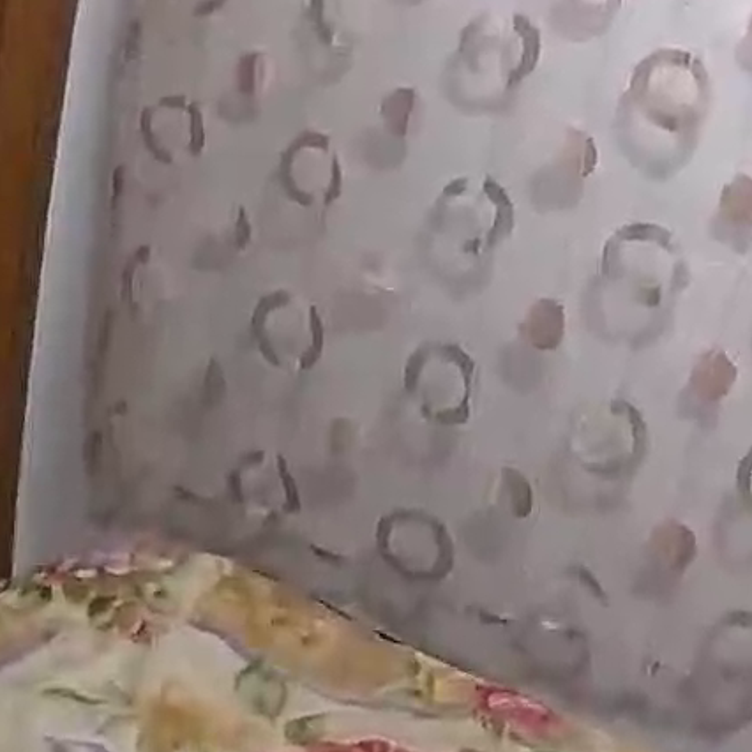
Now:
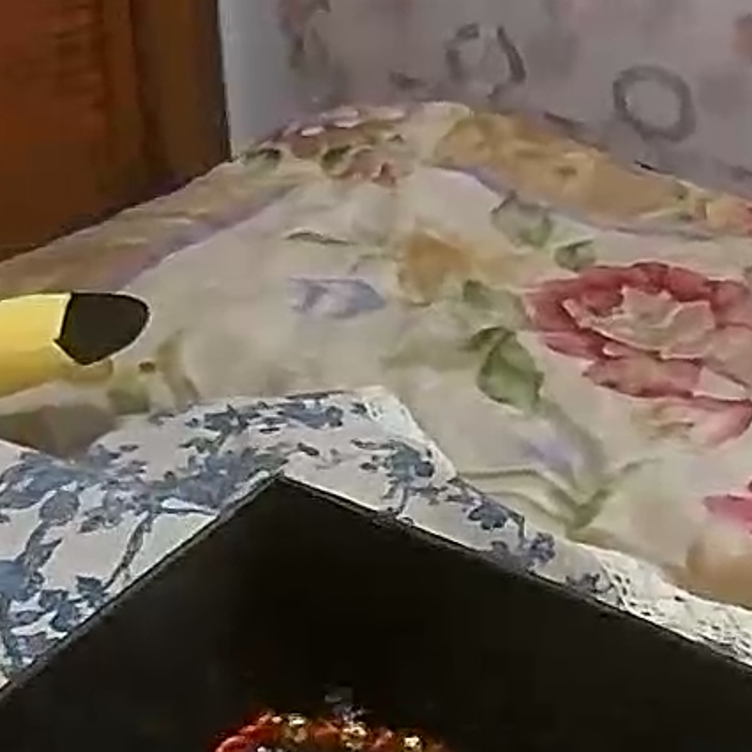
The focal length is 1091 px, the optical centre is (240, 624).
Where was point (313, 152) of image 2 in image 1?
[81, 596]
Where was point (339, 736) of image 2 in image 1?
out of view
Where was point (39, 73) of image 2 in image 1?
out of view
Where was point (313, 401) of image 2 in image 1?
out of view
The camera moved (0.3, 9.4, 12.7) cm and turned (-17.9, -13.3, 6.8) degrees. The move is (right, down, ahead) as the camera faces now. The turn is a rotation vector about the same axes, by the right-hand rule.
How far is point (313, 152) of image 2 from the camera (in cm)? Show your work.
In image 1: (81, 596)
Lens distortion: too large to triangulate
Depth ~ 119.2 cm
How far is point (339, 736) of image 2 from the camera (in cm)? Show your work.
In image 1: out of view, so can't triangulate
Depth ~ 19.9 cm
